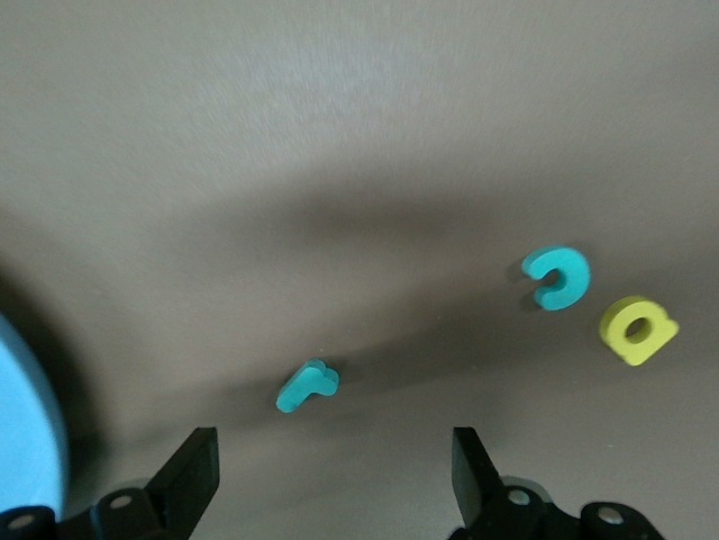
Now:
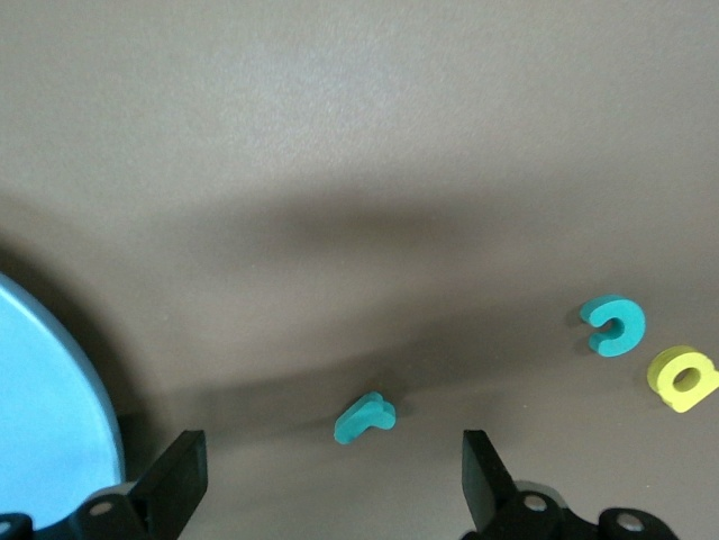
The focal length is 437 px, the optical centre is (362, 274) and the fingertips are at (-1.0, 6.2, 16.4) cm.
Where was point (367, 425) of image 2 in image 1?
[309, 392]
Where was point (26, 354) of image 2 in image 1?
out of view
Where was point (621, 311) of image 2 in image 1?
[562, 260]
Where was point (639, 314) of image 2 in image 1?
[582, 263]
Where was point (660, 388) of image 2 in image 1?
[611, 341]
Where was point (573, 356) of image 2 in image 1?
[519, 312]
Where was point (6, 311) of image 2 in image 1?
out of view
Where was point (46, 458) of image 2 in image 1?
out of view
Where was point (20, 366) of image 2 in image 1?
out of view
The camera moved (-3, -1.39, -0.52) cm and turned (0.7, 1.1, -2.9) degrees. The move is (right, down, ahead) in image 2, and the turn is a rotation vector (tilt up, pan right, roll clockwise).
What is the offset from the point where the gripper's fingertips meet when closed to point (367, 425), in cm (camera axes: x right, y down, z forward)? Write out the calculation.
Match in image 1: (309, 392)
Lens distortion: small
Corrected for the turn = (309, 392) rotated by (-0.7, -1.1, 2.9) degrees = (294, 395)
Disparity in x = 294 - 367 = -73 px
Pixels from centre = 294 - 362 = -68 px
Depth = (focal length * move right - pixels from centre * move ahead) / disparity = (437 * (-3) - (-68) * (-0.52)) / (-73) = (-1311 - 35.36) / (-73) = -1346.36 / (-73) = 18.4 cm
Right of the camera = (x - centre x) * depth / focal length = (367 - 362) * 18.4 / 437 = 0.2 cm
Down from the camera = (y - centre y) * depth / focal length = (425 - 274) * 18.4 / 437 = 6.4 cm
From the fingertips = (right, down, depth) - fingertips = (0.2, 6.4, 18.4) - (-1.0, 6.2, 16.4) = (1.2, 0.2, 2.0) cm
Between the fingers? no
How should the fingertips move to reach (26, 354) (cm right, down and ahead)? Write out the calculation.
Match in image 1: out of view, so can't triangulate
Depth ~ 16.7 cm
Right of the camera ~ -13.0 cm
Down from the camera ~ 3.1 cm
From the fingertips = (right, down, depth) - fingertips = (-13.0, 3.1, 16.7) - (-1.0, 6.2, 16.4) = (-12.0, -3.1, 0.3) cm
Between the fingers? no
